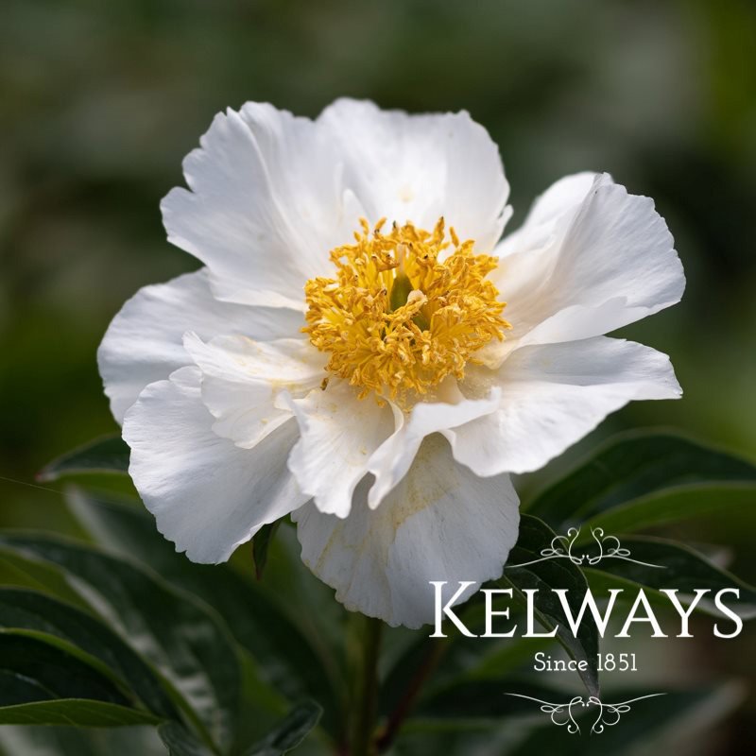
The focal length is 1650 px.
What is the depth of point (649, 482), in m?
0.40
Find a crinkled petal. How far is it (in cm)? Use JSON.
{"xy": [413, 539], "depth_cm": 34.6}
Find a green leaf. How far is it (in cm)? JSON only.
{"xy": [232, 601], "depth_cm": 43.6}
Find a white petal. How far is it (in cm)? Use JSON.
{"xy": [558, 401], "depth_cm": 34.7}
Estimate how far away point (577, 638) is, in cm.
33.7
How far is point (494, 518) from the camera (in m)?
0.34
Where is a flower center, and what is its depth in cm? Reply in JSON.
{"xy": [403, 309], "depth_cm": 37.5}
